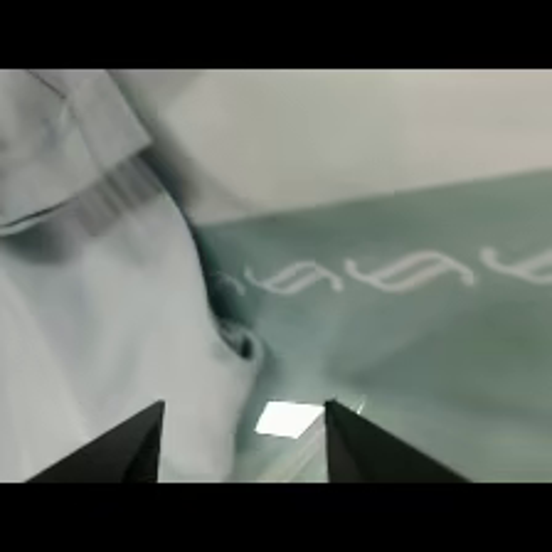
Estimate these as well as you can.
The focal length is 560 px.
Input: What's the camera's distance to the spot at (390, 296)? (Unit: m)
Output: about 0.159 meters
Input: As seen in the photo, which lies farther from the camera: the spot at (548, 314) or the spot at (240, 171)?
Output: the spot at (240, 171)
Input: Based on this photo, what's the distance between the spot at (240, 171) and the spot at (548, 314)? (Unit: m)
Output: about 0.092 meters
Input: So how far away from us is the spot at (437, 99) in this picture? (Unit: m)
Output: about 0.129 meters
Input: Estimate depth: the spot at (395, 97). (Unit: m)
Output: about 0.134 meters
